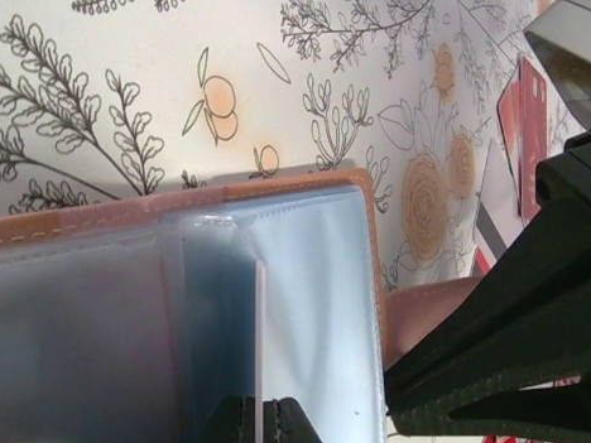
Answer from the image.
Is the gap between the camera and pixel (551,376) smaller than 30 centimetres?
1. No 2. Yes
2.
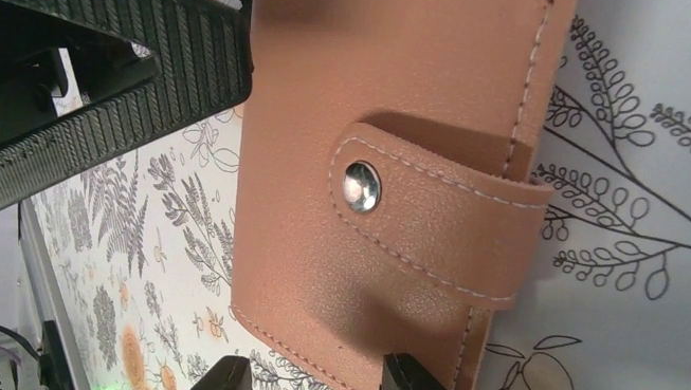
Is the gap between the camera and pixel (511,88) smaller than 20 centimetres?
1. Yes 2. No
1.
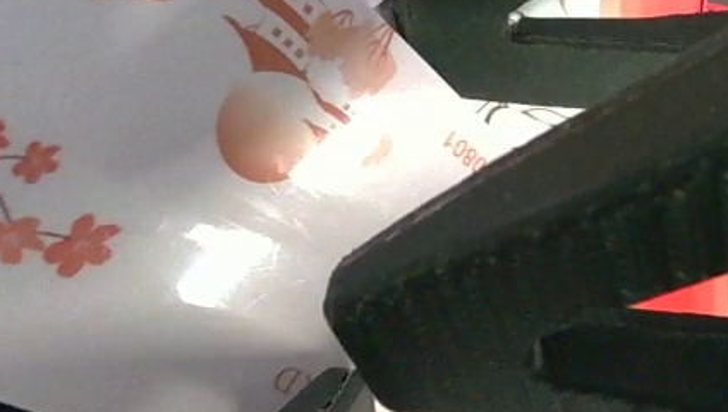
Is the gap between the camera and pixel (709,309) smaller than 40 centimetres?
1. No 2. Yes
2.
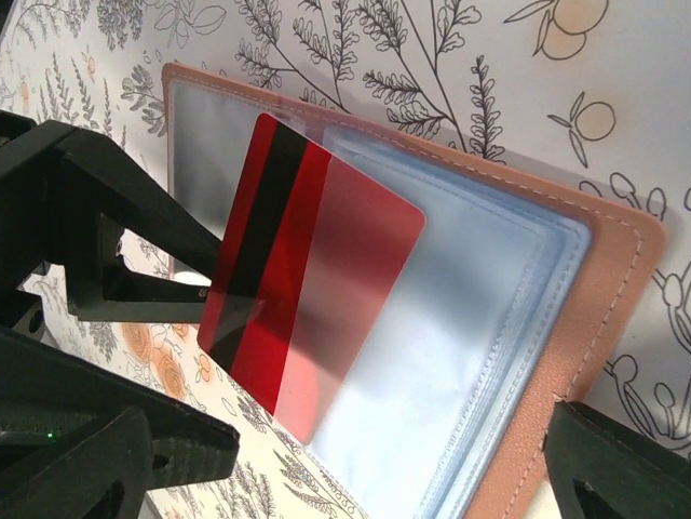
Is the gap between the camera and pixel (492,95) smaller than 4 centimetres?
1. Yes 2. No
2.
